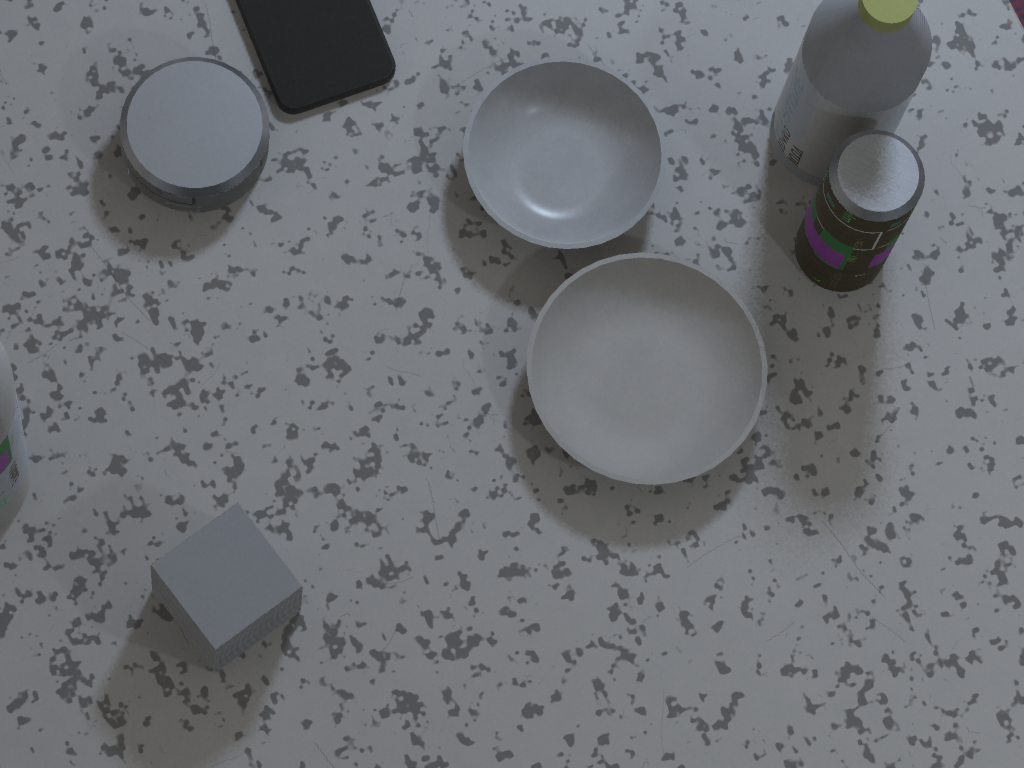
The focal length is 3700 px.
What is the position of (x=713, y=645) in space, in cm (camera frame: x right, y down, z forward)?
(11.3, 14.7, 207.4)

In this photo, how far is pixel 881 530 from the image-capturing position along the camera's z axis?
2.100 metres

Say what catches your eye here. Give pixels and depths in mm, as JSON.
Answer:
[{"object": "bottle", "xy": [848, 79], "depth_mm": 2012}]

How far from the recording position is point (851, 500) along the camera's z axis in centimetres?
210.4

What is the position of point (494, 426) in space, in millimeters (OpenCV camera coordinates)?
(-10, 24, 2100)

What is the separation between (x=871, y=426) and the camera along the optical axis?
2.117 m

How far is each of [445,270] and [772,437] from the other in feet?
0.690

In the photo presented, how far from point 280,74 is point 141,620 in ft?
1.086

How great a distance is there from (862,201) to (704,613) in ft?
0.825

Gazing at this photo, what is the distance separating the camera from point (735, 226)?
84.48 inches

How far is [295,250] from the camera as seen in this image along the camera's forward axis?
2121 mm

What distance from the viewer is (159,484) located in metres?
2.076

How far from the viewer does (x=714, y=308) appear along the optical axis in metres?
2.113

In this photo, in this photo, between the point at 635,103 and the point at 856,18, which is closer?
the point at 856,18

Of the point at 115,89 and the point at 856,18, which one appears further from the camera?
the point at 115,89

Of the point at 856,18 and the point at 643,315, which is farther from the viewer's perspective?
the point at 643,315

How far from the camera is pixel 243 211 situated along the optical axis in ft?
6.973

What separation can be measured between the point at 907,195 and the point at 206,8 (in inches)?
17.13
